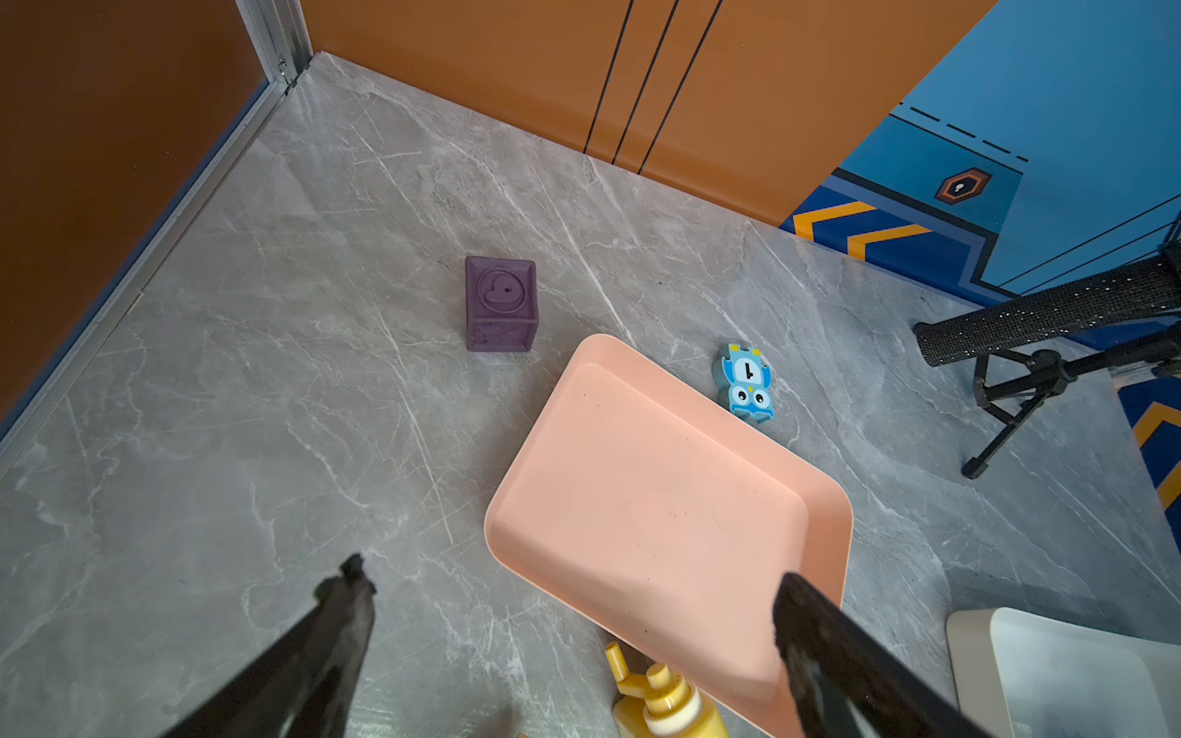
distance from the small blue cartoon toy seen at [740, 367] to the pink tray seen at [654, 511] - 6.2 inches
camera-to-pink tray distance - 13.5 inches
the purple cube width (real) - 2.1 inches
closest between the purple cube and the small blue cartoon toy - the purple cube
